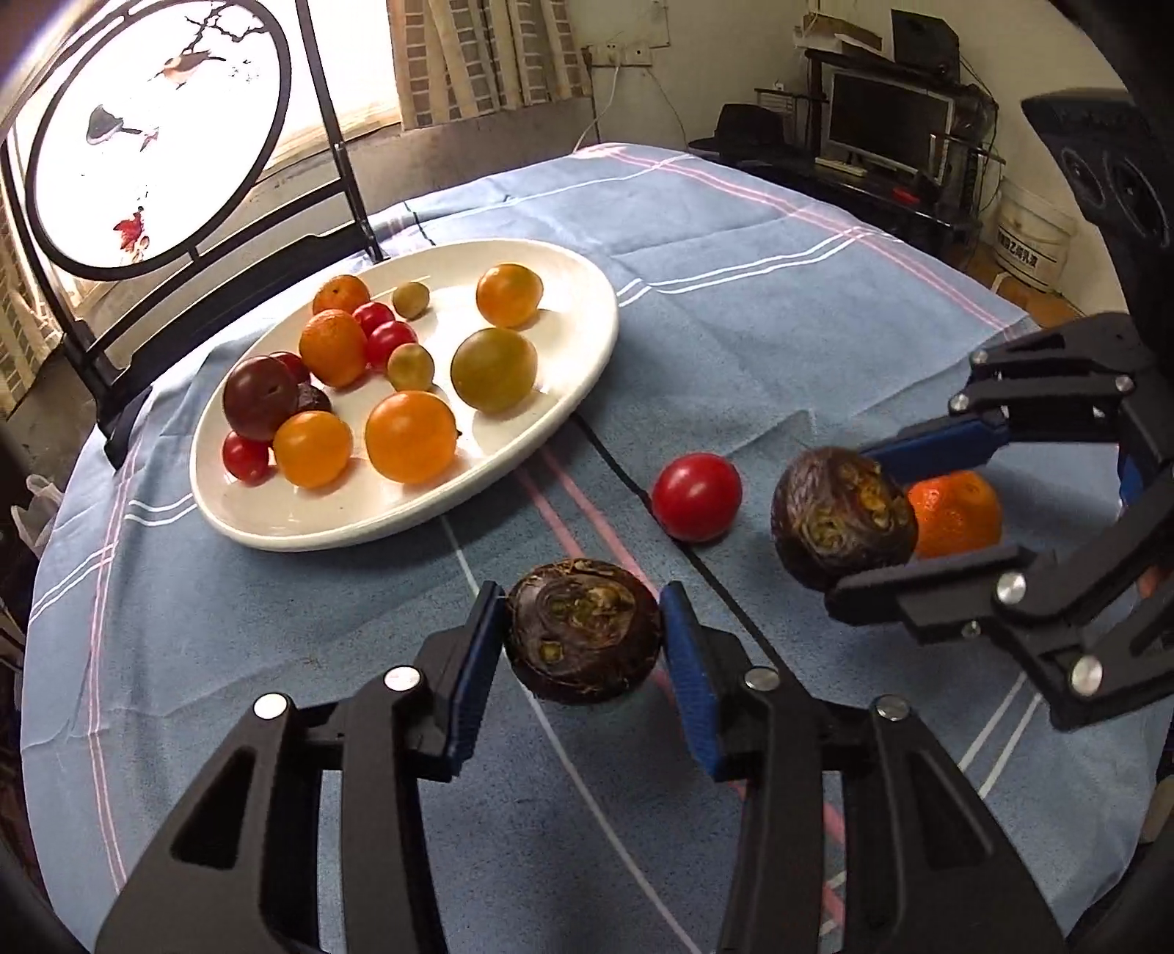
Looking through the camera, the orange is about 4.6 inches away.
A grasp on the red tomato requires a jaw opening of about 1.2 inches.
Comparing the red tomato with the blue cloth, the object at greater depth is the blue cloth.
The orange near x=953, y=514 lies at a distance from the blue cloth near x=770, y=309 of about 7.1 inches.
